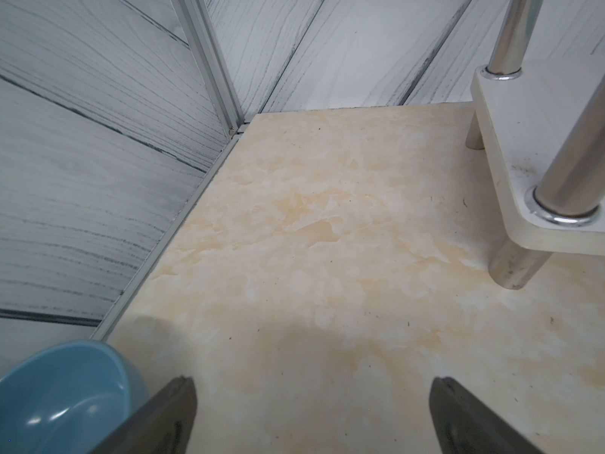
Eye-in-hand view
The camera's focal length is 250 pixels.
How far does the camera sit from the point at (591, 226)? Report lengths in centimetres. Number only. 12.0
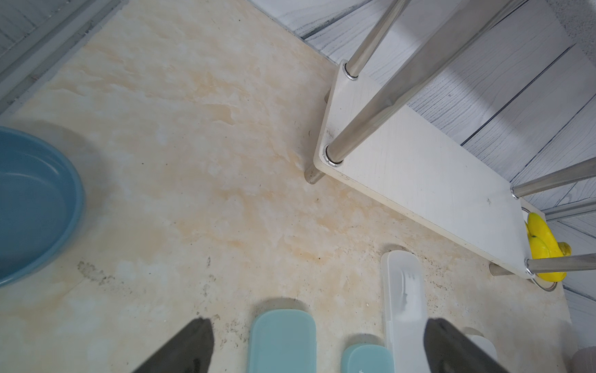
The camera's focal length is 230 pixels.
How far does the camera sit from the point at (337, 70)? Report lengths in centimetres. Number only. 36.0
